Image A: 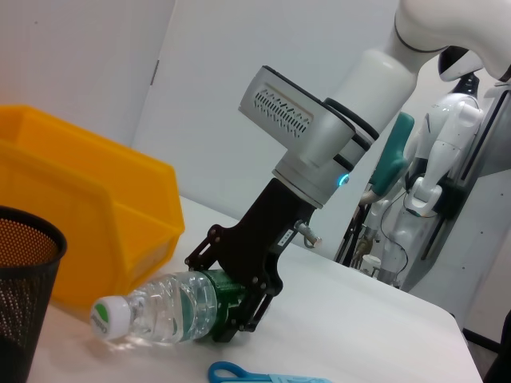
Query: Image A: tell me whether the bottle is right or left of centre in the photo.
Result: Left
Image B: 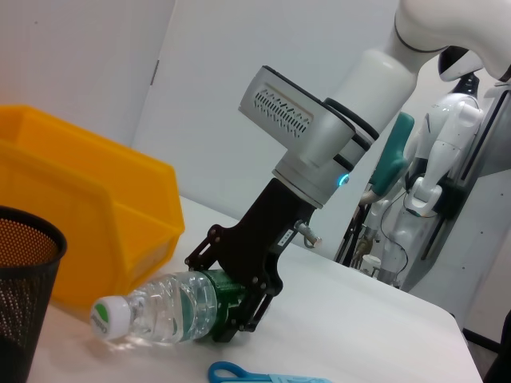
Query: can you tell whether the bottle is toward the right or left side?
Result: Left
